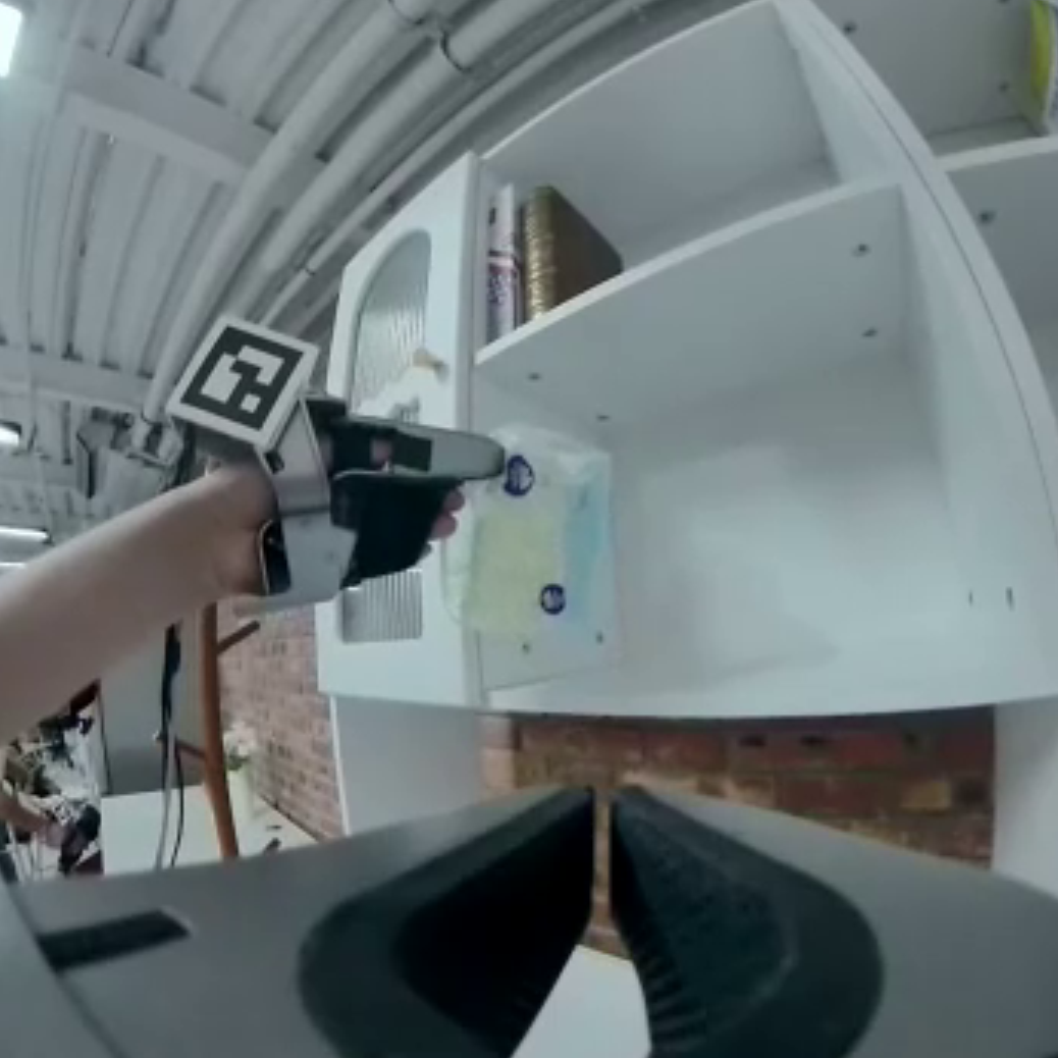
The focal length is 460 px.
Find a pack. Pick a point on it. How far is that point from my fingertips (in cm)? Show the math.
Where the fingertips would meet: at (566, 777), depth: about 10.7 cm
Pack: at (539, 542), depth: about 32.3 cm
Ahead = object depth - fingertip depth = 32.3 - 10.7 = 21.6 cm
Right of the fingertips: about -3.2 cm
Down from the fingertips: about -6.6 cm
Total distance = sqrt(ahead^2 + right^2 + down^2) = sqrt(21.6^2 + (-3.2)^2 + (-6.6)^2) = 22.8 cm
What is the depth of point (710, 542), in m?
0.524
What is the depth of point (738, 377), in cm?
47.8
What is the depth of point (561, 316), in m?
0.367
